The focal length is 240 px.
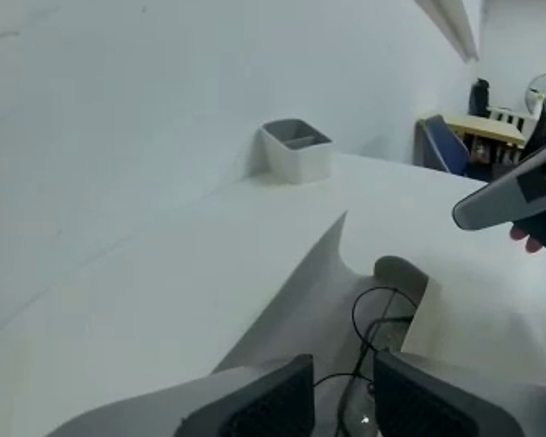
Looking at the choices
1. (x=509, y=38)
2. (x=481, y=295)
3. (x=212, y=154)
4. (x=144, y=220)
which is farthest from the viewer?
(x=509, y=38)

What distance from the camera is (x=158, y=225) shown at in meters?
0.337

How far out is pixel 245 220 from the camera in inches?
12.60

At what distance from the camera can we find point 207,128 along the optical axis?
37.5 cm

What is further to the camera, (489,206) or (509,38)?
(509,38)

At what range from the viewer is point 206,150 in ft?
1.260

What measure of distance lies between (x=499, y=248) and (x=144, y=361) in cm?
35.1

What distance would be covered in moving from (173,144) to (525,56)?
4.100 meters

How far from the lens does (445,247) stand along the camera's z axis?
0.697 feet

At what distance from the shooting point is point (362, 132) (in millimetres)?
724

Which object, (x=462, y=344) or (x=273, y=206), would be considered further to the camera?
(x=273, y=206)

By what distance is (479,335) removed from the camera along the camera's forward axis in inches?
4.89

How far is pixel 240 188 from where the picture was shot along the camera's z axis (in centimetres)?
41.0

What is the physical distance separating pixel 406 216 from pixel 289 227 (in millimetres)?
148

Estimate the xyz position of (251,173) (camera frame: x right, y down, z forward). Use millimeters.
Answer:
(-40, -81, 457)

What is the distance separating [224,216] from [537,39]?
421.2 cm

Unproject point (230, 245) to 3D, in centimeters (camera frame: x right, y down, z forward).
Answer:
(-4.7, 2.9, 28.0)
